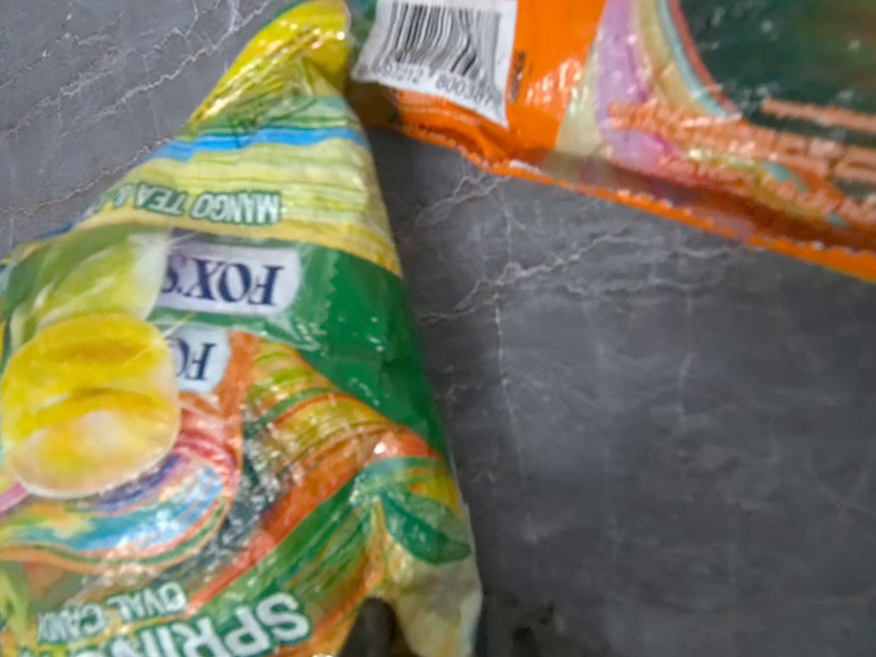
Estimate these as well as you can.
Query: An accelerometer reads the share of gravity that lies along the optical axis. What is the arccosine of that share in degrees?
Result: 28
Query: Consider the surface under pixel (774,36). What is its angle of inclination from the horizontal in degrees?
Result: 15
